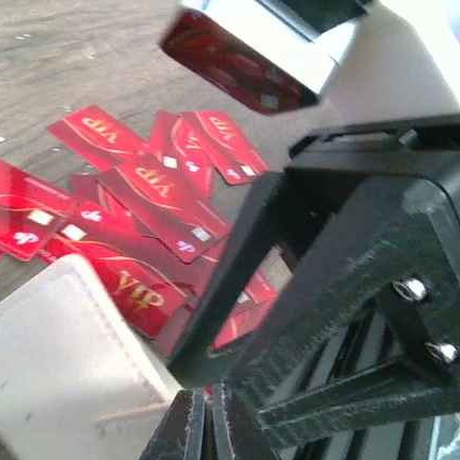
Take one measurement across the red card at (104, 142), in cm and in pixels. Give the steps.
Physical size ≈ 5.4 cm
Edge pixels: (69, 116), (128, 159)
Size in pixels = sqrt((128 - 69)^2 + (159 - 116)^2) = 73 px
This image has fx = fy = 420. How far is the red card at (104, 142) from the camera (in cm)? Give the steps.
Depth = focal length * physical size / size in pixels = 420 * 5.4 / 73 = 31.1 cm
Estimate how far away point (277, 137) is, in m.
0.395
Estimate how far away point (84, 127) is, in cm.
30.5
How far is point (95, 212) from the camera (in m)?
0.260
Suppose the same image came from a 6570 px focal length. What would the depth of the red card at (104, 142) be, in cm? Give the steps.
Depth = focal length * physical size / size in pixels = 6570 * 5.4 / 73 = 486.0 cm
